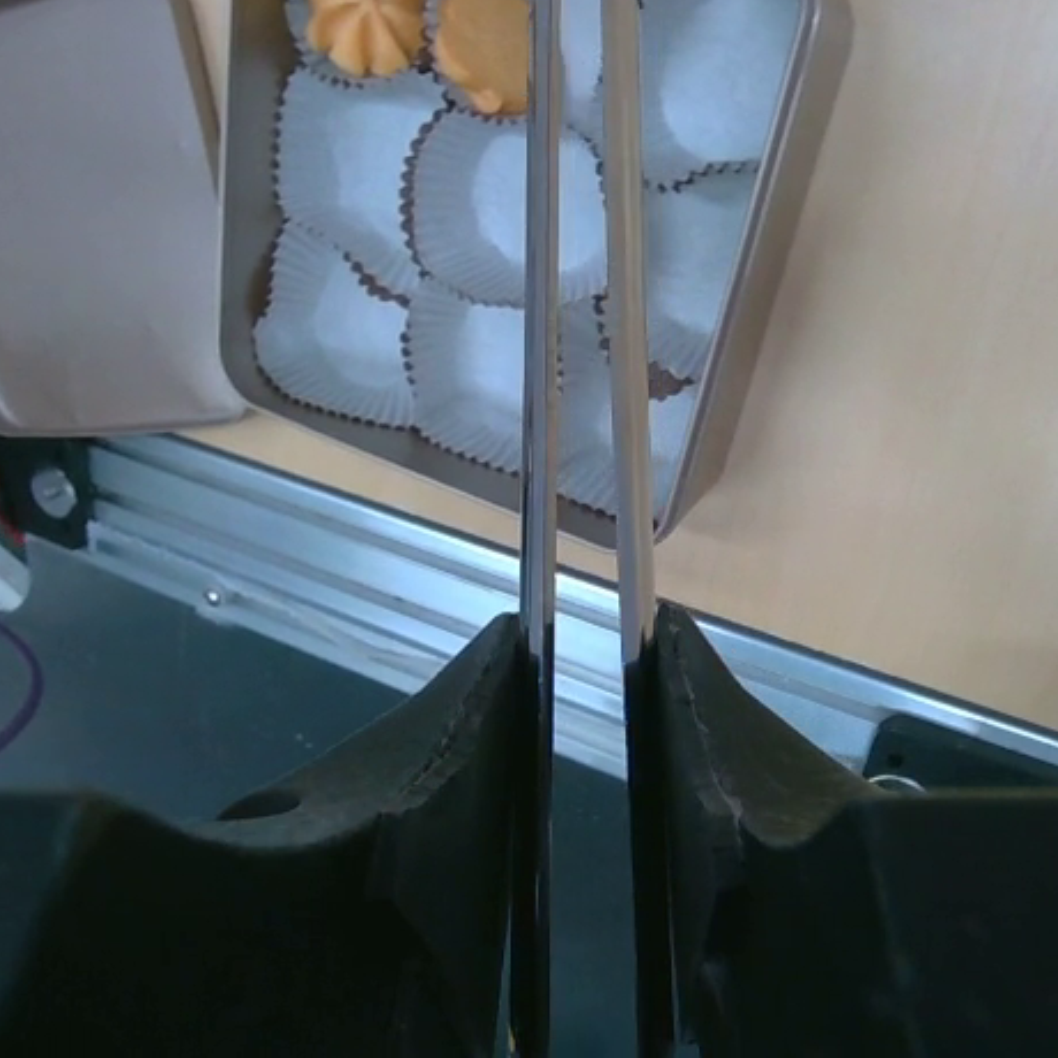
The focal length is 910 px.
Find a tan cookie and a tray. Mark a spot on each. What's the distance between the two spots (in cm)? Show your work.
Tan cookie: at (369, 12), depth ≈ 29.8 cm
Tray: at (261, 56), depth ≈ 30.4 cm
Difference in the image plane ≈ 4.0 cm
Depth difference = 30.4 − 29.8 = 0.6 cm
Straight-line distance = √(difference in the image plane² + depth difference²) = √(4.0² + 0.6²) = 4.0 cm
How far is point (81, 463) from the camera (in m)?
0.47
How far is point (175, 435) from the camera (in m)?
0.44
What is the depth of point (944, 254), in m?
0.28
